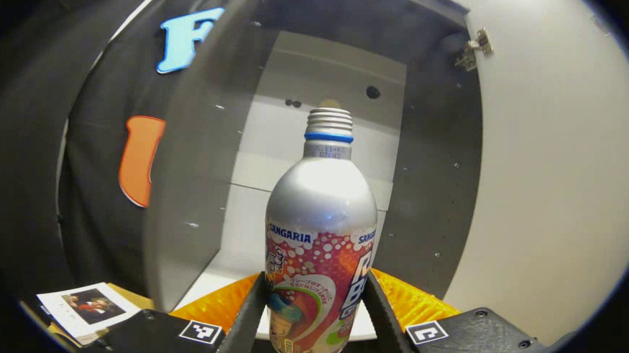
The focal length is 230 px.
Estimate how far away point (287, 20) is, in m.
0.40
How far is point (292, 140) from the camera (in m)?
0.44
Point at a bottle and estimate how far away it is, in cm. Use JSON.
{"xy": [321, 212], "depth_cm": 9.6}
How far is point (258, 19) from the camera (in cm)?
26.7
